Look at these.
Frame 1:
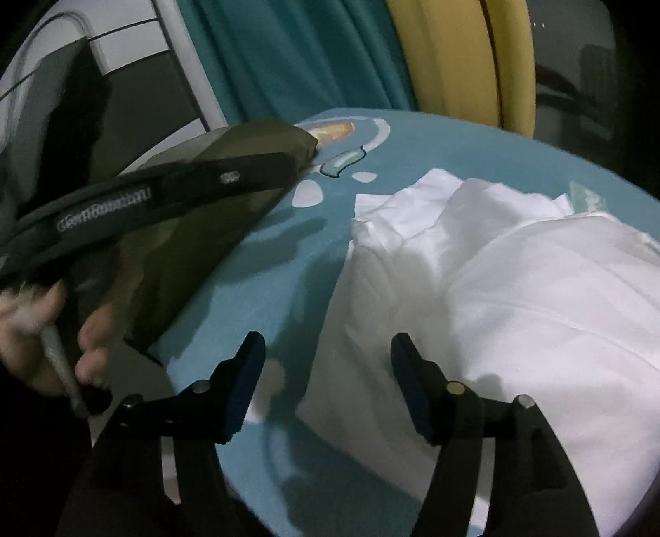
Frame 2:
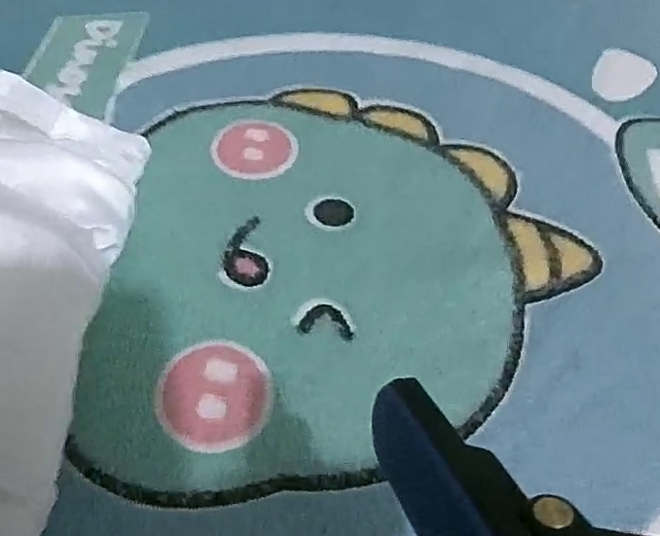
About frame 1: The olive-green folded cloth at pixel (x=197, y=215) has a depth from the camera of 0.23 m.
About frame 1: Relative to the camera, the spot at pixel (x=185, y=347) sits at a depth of 0.19 m.
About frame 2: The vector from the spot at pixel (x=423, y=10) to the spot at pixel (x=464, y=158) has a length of 0.13 m.
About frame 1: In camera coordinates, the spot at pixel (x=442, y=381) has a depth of 0.08 m.
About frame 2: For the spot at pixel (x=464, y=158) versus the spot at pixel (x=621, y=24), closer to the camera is the spot at pixel (x=464, y=158).
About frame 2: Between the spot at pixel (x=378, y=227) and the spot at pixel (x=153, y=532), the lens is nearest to the spot at pixel (x=153, y=532).
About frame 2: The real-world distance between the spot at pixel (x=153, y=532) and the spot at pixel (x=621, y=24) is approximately 0.39 m.
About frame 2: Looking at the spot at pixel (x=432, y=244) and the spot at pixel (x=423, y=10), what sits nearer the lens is the spot at pixel (x=432, y=244).
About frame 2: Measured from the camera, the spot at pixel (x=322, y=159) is 0.26 m away.
